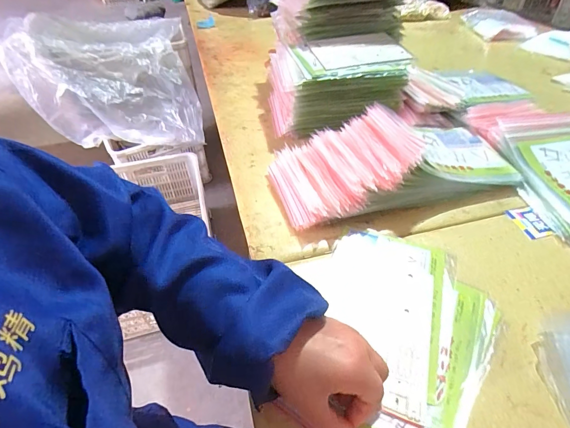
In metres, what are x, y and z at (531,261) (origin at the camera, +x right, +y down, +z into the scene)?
(0.330, 0.063, 0.450)

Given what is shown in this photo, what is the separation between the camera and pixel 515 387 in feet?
1.104

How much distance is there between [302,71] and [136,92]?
99.3cm

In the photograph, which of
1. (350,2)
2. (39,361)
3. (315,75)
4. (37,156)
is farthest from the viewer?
(350,2)

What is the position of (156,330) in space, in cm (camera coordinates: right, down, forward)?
(-43.2, 39.2, 112.6)

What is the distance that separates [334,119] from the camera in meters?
0.666

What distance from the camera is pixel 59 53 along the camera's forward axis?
1248mm

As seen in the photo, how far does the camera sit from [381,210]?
51.3cm

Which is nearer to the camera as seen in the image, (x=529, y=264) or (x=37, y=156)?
(x=37, y=156)

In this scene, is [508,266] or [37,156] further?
[508,266]

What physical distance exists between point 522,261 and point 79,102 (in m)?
1.478

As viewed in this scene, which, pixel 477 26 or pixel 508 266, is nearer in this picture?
pixel 508 266

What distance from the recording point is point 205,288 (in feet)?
0.974

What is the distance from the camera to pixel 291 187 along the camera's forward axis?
1.756ft

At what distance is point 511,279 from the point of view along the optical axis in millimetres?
428

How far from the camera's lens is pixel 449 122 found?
0.656 meters

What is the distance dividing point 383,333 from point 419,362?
1.76 inches

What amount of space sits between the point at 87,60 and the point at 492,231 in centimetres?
144.0

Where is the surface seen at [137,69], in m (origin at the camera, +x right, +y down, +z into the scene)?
(-0.587, -0.575, 1.335)

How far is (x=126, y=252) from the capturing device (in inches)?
11.67

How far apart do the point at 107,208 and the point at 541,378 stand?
1.484ft

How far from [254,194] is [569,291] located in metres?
0.446

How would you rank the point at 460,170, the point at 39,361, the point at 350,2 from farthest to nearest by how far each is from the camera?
the point at 350,2 > the point at 460,170 > the point at 39,361
